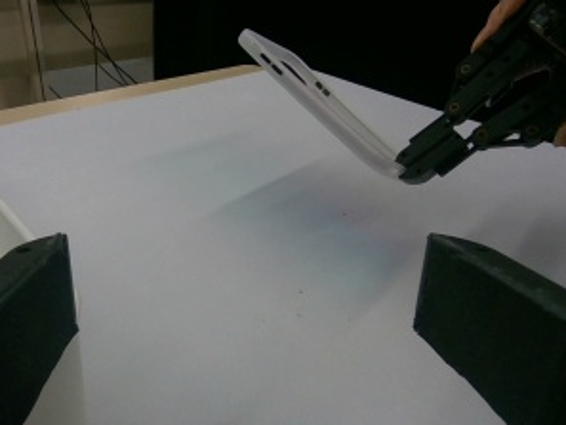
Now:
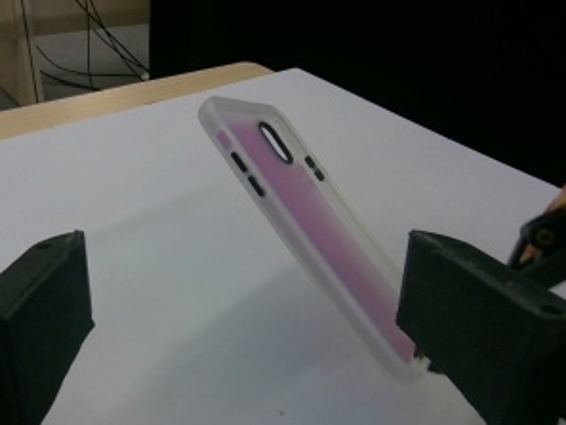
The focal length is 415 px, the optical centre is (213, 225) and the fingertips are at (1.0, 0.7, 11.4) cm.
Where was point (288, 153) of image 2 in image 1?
[303, 80]
